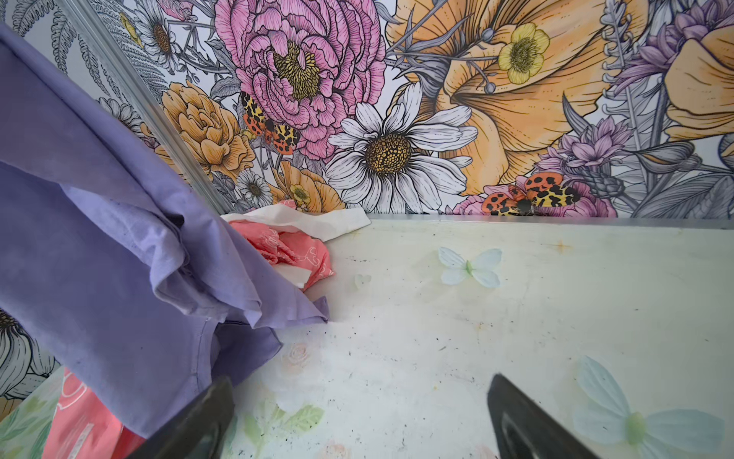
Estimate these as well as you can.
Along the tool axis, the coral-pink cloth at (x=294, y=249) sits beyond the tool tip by 39 cm.
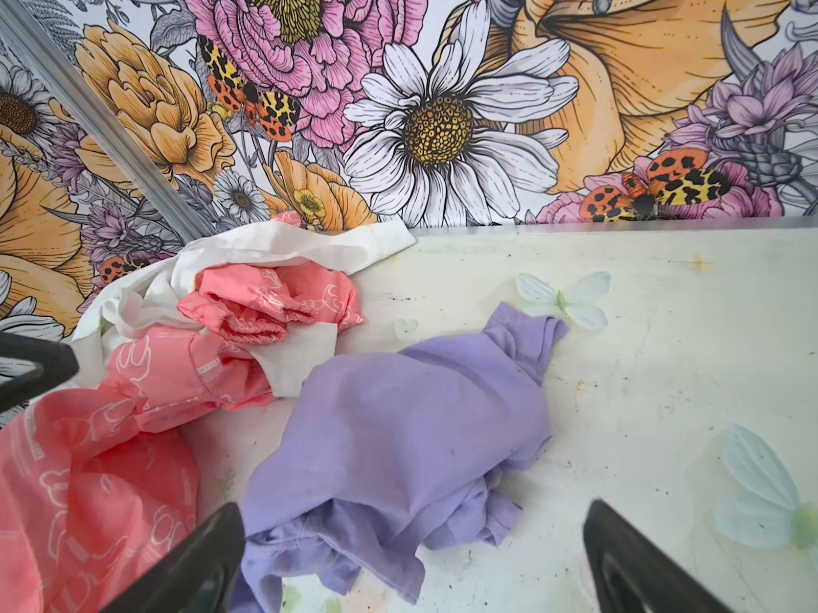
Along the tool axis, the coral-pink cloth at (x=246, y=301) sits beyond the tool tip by 26 cm.
